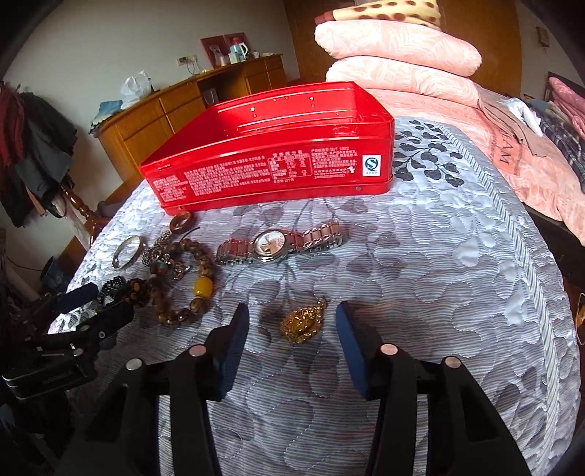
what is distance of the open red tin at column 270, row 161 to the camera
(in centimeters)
17.4 centimetres
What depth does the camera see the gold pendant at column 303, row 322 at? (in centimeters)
12.5 centimetres
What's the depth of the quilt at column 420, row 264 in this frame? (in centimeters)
13.7 centimetres
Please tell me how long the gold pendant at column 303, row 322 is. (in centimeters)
2.7 centimetres
